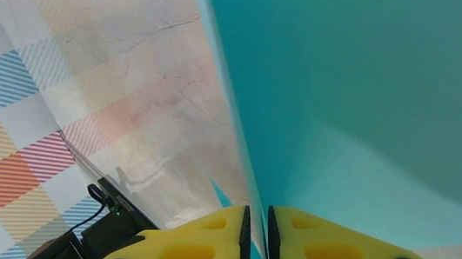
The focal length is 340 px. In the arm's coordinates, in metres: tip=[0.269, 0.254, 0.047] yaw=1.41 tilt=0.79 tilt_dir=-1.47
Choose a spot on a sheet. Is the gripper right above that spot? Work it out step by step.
Sheet: pixel (362, 49)
Going straight down, the gripper lands at: (332, 154)
Offset right in the image: about 0.003 m
Offset up in the image: about 0.040 m
Image right, in the arm's axes = (cos(yaw), sin(yaw)) = (cos(1.41), sin(1.41)) = (0.160, 0.987)
Image up, in the arm's axes = (-sin(yaw), cos(yaw)) = (-0.987, 0.160)
Move = offset right * image right + offset up * image up = 0.003 * (0.160, 0.987) + 0.040 * (-0.987, 0.160) = (-0.039, 0.009) m
Target = tip + move = (0.269, 0.254) + (-0.039, 0.009) = (0.230, 0.263) m
Length of the move = sqrt((-0.039)^2 + 0.009^2) = 0.040 m
Lined up (within 0.02 m)? 0.040 >= 0.02, so no
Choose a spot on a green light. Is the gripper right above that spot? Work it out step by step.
Green light: pixel (117, 213)
Going straight down, the gripper lands at: (332, 154)
Offset right in the image: about -0.290 m
Offset up in the image: about -0.323 m
Image right, in the arm's axes = (cos(yaw), sin(yaw)) = (cos(1.41), sin(1.41)) = (0.160, 0.987)
Image up, in the arm's axes = (-sin(yaw), cos(yaw)) = (-0.987, 0.160)
Move = offset right * image right + offset up * image up = -0.290 * (0.160, 0.987) + (-0.323) * (-0.987, 0.160) = (0.272, -0.338) m
Target = tip + move = (0.269, 0.254) + (0.272, -0.338) = (0.541, -0.084) m
Length of the move = sqrt(0.272^2 + (-0.338)^2) = 0.434 m
Lined up (within 0.02 m)? 0.434 >= 0.02, so no
